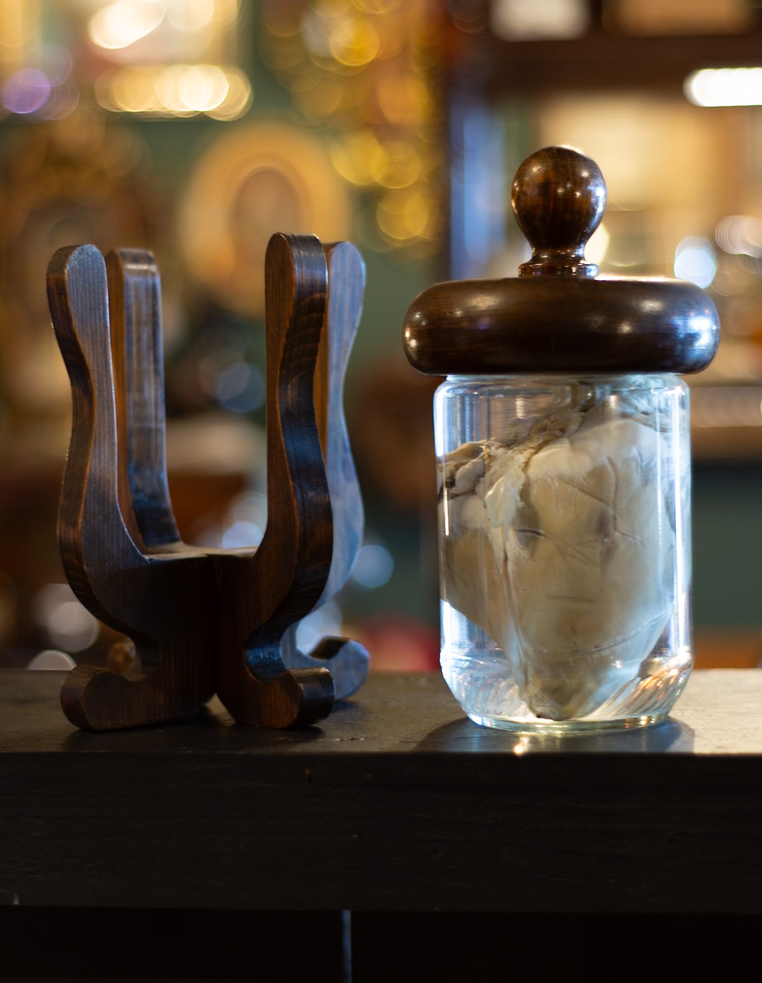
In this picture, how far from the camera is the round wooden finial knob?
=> In this image, the depth of the round wooden finial knob is roughly 0.684 m.
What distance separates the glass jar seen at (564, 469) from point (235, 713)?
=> The estimated distance from point (235, 713) to the glass jar seen at (564, 469) is 0.166 m.
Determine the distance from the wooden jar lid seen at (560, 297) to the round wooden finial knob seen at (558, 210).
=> The wooden jar lid seen at (560, 297) and the round wooden finial knob seen at (558, 210) sit about 0.039 m from each other.
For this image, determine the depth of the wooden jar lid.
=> The camera's distance to the wooden jar lid comes out to 0.663 m.
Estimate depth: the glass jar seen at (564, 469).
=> From the lens, the glass jar seen at (564, 469) is about 0.660 m away.
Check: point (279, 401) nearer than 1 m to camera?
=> yes
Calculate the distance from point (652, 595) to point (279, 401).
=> The Euclidean distance from point (652, 595) to point (279, 401) measures 0.154 m.
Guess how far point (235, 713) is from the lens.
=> In camera coordinates, point (235, 713) has a depth of 0.731 m.
